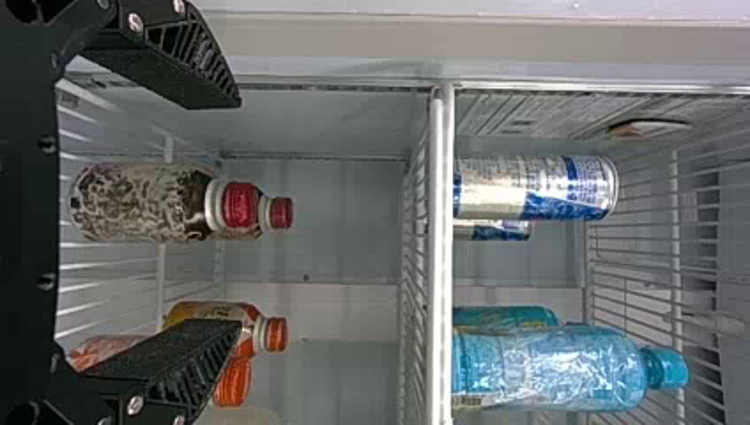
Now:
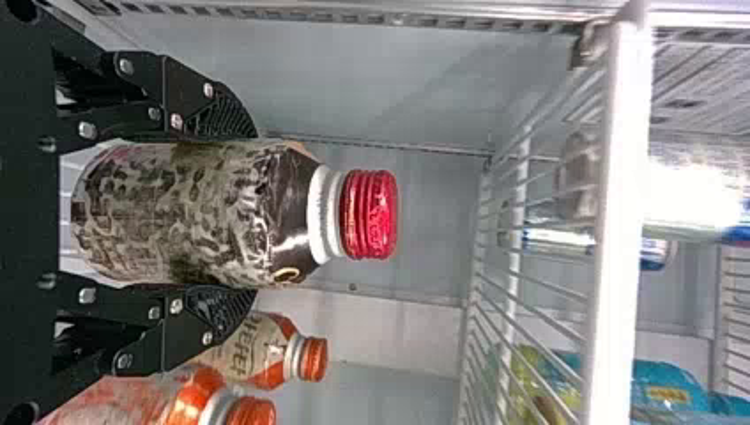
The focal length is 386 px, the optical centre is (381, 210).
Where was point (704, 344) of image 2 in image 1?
[579, 292]
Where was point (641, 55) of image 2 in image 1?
[447, 117]
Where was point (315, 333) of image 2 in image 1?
[276, 315]
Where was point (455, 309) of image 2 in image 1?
[391, 286]
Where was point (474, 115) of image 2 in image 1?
[386, 134]
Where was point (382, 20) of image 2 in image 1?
[301, 87]
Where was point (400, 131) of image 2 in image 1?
[333, 146]
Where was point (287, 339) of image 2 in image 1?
[253, 320]
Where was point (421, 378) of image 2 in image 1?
[369, 345]
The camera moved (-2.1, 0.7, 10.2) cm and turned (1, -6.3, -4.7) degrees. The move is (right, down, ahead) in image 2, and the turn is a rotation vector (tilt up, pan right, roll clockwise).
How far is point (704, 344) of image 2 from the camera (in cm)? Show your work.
Same point in image 1: (579, 292)
Lens distortion: small
Without the rotation = (579, 292) rotated by (-1, 6.3, 4.7) degrees = (629, 324)
Shift in x = 629 - 704 = -75 px
Pixels from centre = 629 - 381 = 248 px
Depth = (focal length * move right - pixels from centre * move ahead) / shift = (386 * (-2.1) - 248 * 10.2) / (-75) = (-810.6 - 2529.6) / (-75) = -3340.2 / (-75) = 44.5 cm
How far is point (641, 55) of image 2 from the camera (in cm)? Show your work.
Same point in image 1: (447, 117)
Lens distortion: small
Without the rotation = (447, 117) rotated by (-1, 6.3, 4.7) degrees = (499, 129)
Shift in x = 499 - 641 = -142 px
Pixels from centre = 499 - 381 = 118 px
Depth = (focal length * move right - pixels from centre * move ahead) / shift = (386 * (-2.1) - 118 * 10.2) / (-142) = (-810.6 - 1203.6) / (-142) = -2014.2 / (-142) = 14.2 cm
